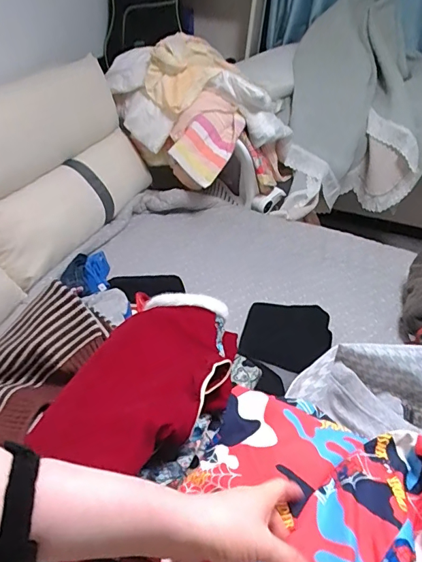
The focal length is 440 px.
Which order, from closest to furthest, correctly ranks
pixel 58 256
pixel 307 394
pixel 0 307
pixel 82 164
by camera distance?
pixel 307 394
pixel 0 307
pixel 58 256
pixel 82 164

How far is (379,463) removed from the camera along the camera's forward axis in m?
0.487

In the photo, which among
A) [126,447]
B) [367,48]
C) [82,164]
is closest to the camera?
[126,447]

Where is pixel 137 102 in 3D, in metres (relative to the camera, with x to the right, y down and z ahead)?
(-0.300, -0.733, 1.813)

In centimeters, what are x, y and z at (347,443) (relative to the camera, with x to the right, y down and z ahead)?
(16.0, 19.0, 51.8)

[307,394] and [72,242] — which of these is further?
[72,242]

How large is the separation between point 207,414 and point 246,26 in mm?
2079

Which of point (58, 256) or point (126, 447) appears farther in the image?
point (58, 256)

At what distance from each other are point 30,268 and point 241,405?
1143 millimetres

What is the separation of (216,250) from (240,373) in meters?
1.004

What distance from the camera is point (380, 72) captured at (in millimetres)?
2053

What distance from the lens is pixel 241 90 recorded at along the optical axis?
65.48 inches

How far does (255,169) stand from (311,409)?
55.54 inches

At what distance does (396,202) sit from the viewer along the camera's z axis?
212.4 centimetres

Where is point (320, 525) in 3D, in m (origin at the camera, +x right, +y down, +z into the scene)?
(0.104, 0.233, 0.421)

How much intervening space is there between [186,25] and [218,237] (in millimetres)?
1044

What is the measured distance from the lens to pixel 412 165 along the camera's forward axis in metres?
1.980

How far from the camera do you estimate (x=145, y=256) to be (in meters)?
1.622

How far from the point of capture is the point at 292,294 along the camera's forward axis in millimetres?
1569

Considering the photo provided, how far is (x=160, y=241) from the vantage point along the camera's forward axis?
1.713 meters

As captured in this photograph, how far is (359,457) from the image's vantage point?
0.487 metres

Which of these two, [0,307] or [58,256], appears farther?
[58,256]

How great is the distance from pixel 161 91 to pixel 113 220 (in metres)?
0.539
